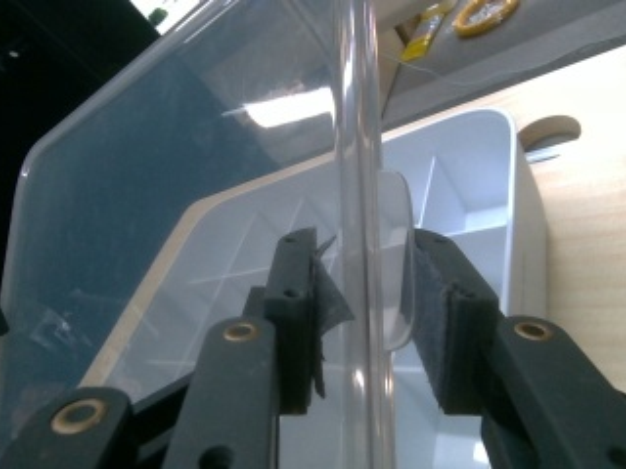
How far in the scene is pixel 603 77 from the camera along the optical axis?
12.42 inches

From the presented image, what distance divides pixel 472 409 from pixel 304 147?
0.13 metres

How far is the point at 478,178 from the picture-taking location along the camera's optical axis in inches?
11.48

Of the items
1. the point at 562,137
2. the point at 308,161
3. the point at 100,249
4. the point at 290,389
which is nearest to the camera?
the point at 290,389

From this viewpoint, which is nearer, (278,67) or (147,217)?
(278,67)

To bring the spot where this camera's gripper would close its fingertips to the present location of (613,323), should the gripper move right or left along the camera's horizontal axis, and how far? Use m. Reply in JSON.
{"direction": "right", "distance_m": 0.142}

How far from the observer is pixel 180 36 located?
23.0 cm

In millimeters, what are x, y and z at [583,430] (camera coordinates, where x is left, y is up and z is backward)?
(-32, -23, -49)

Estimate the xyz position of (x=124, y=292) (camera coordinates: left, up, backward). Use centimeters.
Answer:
(10.3, -3.2, -23.4)

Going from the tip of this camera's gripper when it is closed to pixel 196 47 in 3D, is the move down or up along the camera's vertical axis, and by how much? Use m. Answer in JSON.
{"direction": "up", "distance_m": 0.106}

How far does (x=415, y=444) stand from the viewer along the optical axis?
0.724 feet

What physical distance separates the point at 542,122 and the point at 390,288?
0.30m

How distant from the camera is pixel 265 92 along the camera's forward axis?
0.660 ft

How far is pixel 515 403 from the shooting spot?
0.198ft

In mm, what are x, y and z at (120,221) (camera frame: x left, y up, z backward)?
(109, 7, -243)

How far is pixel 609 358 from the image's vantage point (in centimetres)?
20.4

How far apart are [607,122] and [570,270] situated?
122mm

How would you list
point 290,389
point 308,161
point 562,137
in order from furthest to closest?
point 562,137
point 308,161
point 290,389

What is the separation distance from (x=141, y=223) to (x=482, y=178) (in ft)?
0.72

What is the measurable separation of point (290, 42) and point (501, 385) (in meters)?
0.18

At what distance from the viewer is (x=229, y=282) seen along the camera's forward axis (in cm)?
18.7

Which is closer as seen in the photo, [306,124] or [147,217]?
[306,124]

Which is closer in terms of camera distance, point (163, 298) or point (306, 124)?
point (306, 124)

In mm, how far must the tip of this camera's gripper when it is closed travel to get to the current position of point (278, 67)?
124

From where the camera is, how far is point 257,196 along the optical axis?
0.628 ft

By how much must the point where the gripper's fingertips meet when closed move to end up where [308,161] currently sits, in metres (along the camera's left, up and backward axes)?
(0.013, 0.037, -0.068)

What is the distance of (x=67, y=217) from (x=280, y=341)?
250mm
